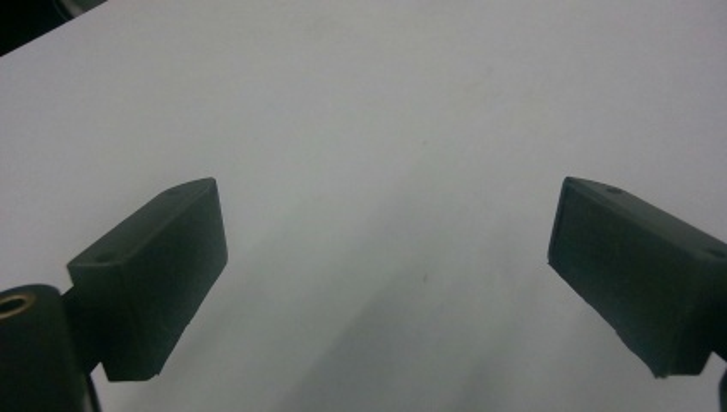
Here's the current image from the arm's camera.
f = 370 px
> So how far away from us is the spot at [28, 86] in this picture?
roughly 26.9 centimeters
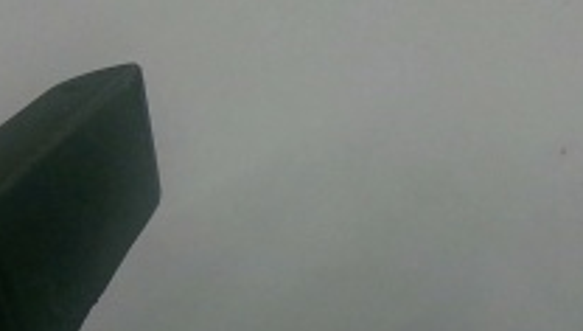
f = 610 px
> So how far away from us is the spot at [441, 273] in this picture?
roughly 14.7 centimeters
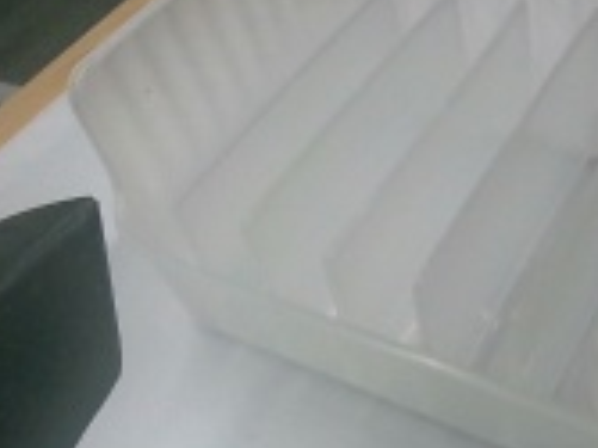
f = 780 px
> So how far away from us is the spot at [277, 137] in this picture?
roughly 24.9 centimeters
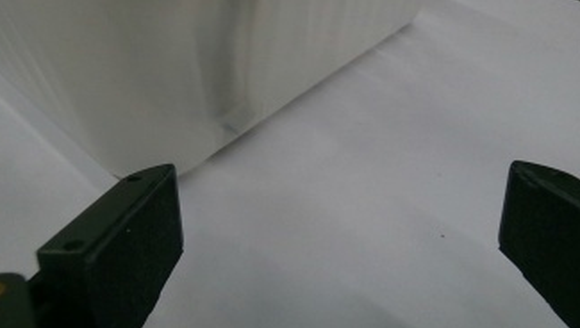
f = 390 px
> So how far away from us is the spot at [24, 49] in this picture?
roughly 13.3 centimeters
